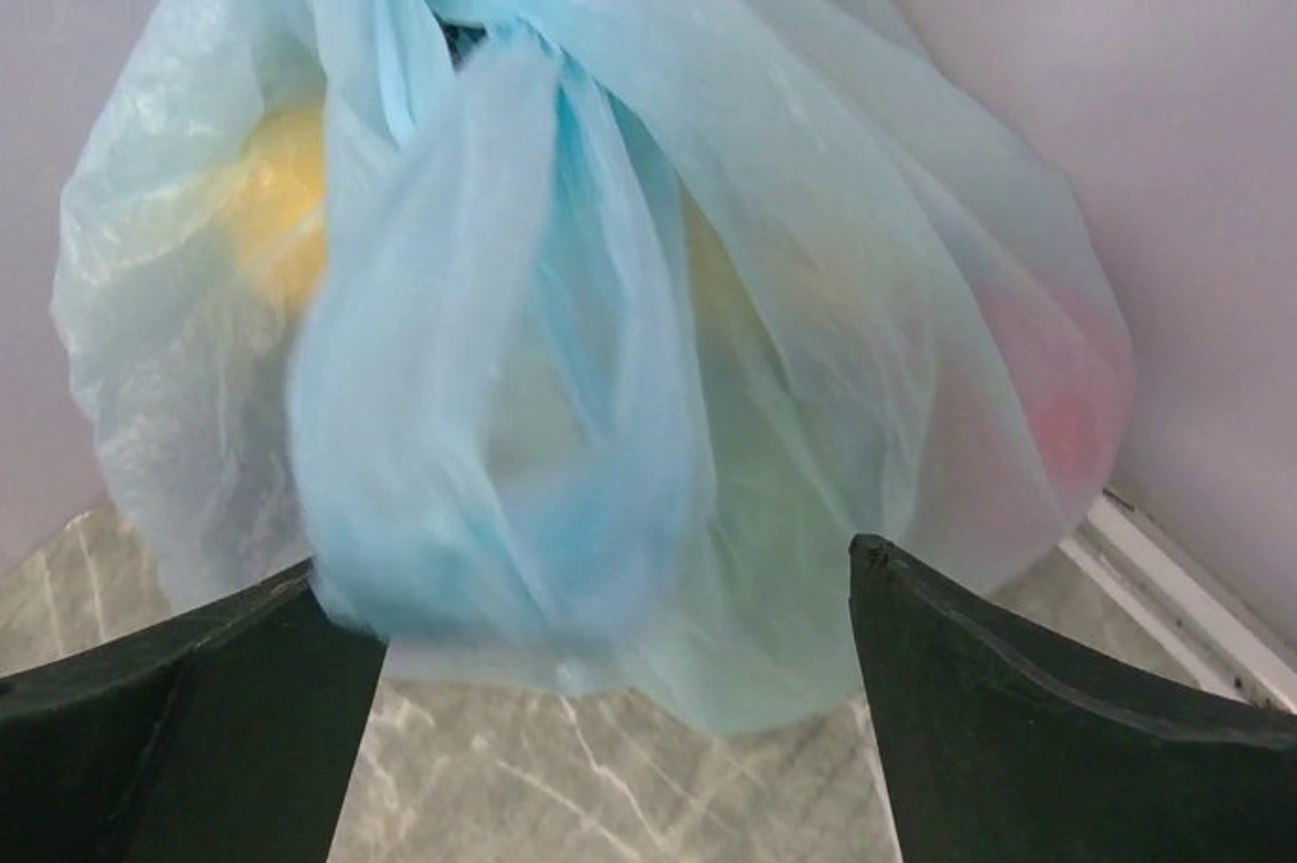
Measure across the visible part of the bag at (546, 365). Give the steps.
Real size ≈ 27.5 cm
Opposite edges: (72, 365), (1130, 365)
Size in pixels = 1130 - 72 = 1058 px
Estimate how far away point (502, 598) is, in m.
0.106
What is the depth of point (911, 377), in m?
0.165
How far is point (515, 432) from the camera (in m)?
0.109
